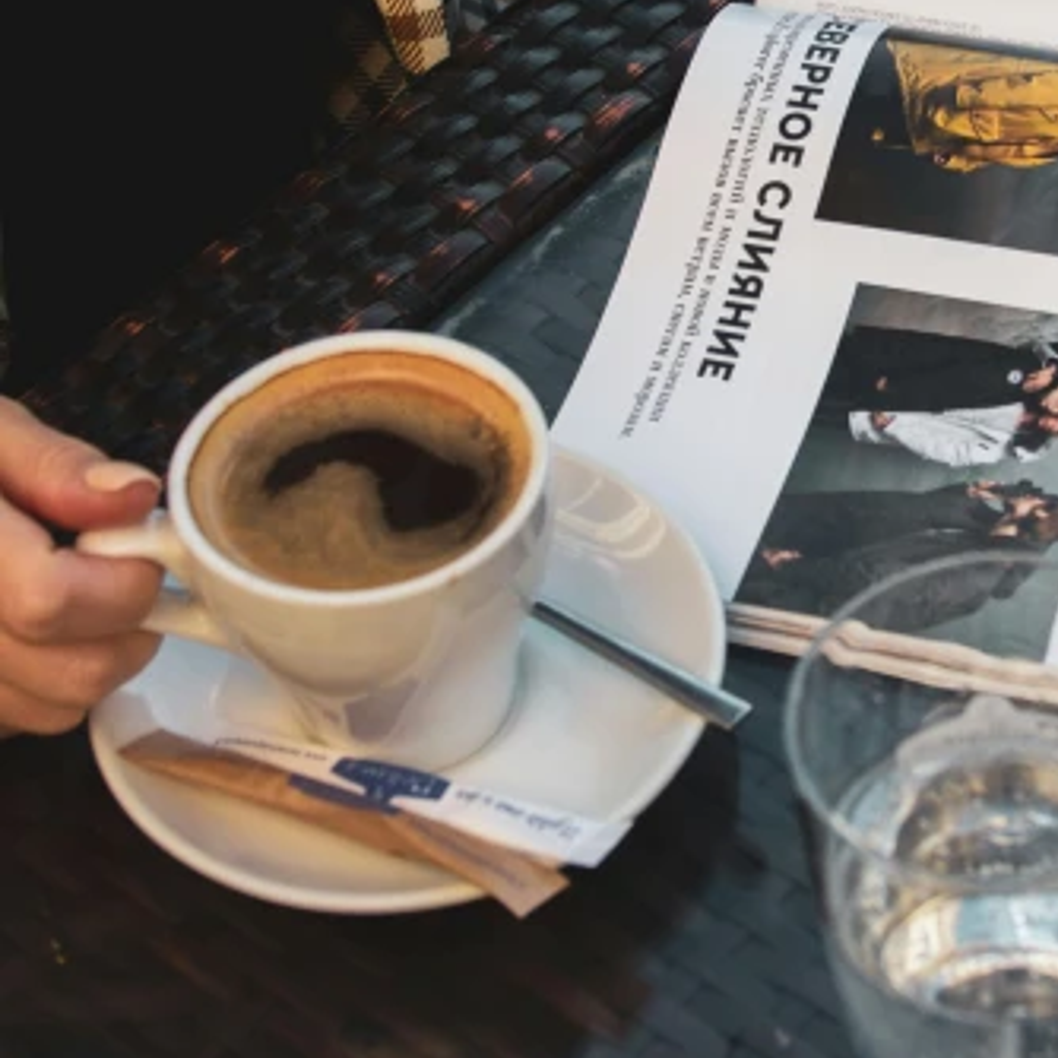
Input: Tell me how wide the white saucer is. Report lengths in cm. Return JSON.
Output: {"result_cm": 13.0}
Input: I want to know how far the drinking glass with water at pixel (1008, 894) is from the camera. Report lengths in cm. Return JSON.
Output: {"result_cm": 70.8}
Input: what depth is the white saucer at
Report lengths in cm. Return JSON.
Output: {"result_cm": 78.3}
